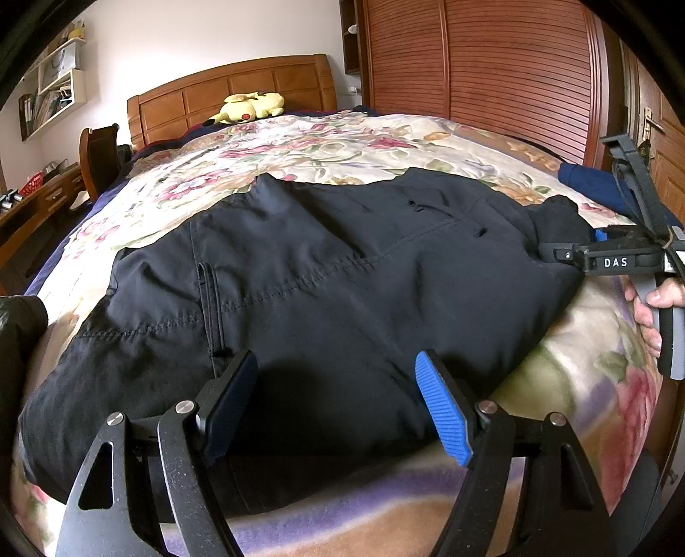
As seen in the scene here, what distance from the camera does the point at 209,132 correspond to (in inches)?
44.67

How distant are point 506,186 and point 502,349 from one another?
1.320 ft

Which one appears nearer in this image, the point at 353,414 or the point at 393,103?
the point at 353,414

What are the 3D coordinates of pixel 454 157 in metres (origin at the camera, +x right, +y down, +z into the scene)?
(0.273, -0.304, 0.518)

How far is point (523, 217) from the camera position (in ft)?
0.659

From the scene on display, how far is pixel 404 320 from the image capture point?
0.144m

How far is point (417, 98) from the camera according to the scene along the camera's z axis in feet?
3.329

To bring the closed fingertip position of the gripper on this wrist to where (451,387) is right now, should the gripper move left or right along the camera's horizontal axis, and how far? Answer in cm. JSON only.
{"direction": "right", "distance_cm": 4.1}

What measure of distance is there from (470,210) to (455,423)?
21.1 cm

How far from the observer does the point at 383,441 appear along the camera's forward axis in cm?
10.2

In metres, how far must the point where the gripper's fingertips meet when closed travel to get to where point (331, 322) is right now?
0.023

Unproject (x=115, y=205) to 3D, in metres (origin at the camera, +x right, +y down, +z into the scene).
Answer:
(-0.672, -0.254, 0.569)

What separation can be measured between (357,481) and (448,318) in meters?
0.098

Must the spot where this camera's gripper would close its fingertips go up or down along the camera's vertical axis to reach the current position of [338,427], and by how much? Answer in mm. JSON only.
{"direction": "down", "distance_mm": 27}

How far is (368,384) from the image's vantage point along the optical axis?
120 millimetres

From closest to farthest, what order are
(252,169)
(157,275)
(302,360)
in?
(302,360) < (157,275) < (252,169)

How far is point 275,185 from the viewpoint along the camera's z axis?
0.861 feet

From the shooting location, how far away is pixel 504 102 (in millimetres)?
623

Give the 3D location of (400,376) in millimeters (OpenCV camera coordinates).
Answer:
(31, 43, 122)

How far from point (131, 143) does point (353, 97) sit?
158.4 centimetres

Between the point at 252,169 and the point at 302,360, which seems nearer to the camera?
the point at 302,360

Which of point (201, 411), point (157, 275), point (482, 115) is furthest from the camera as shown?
point (482, 115)

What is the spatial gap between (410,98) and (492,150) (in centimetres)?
79.2

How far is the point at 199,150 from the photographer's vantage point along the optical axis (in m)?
0.966

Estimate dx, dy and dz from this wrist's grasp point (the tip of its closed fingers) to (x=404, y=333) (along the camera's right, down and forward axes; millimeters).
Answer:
(37, -10, 8)

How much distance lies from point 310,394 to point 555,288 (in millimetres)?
165

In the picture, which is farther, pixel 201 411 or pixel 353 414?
pixel 353 414
